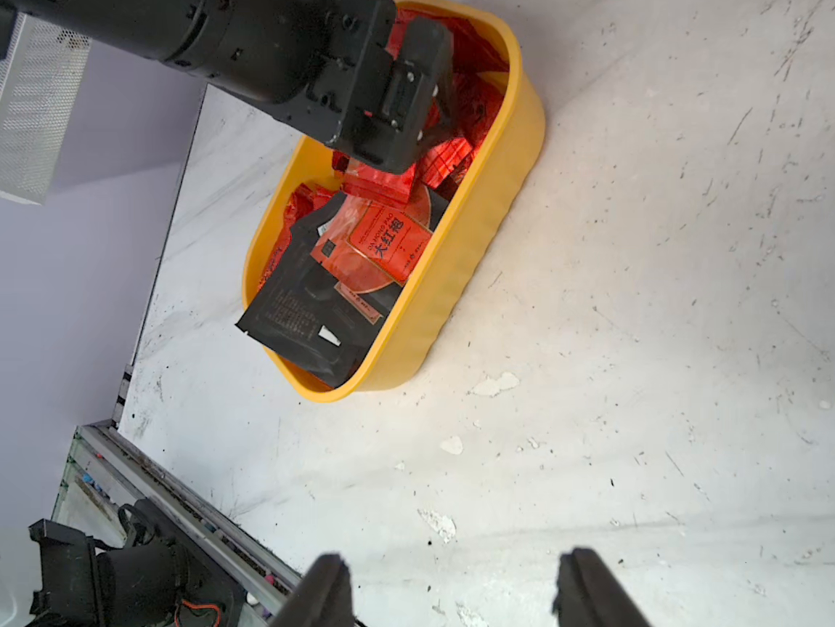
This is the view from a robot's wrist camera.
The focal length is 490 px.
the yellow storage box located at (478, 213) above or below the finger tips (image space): above
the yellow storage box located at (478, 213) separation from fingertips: 22 centimeters
